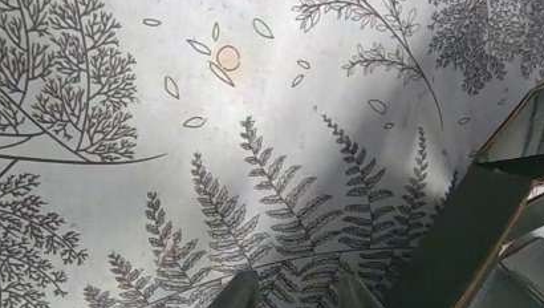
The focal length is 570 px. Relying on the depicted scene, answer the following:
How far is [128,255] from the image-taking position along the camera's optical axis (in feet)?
0.560

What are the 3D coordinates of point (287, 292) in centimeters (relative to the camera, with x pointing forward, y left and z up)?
(20.0, -0.6, -5.0)

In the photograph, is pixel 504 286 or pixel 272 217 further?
pixel 504 286

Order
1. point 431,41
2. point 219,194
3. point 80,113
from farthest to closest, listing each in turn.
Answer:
point 431,41 → point 219,194 → point 80,113

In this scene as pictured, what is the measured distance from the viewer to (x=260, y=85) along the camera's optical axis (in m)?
0.180

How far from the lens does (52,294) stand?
16.3cm

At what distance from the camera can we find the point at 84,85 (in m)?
0.157

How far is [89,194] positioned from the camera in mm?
162

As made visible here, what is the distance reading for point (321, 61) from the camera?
0.188 m

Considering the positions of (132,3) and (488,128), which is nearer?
(132,3)

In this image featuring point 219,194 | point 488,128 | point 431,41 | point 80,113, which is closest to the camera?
point 80,113

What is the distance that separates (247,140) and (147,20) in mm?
46

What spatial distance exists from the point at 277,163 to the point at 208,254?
0.037 meters

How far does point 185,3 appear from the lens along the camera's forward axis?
0.165 meters

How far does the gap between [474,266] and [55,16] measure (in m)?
0.127

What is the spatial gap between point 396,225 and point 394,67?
60 millimetres

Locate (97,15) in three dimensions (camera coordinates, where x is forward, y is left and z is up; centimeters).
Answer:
(15.5, 4.5, 3.5)

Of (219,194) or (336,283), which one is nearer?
(219,194)

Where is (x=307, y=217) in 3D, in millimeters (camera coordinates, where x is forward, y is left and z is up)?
(197, -13, -22)

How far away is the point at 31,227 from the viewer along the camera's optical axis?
0.157 metres

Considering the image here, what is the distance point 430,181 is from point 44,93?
0.141 metres

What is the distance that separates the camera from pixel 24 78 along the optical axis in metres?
0.150

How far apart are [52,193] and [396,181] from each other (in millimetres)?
119
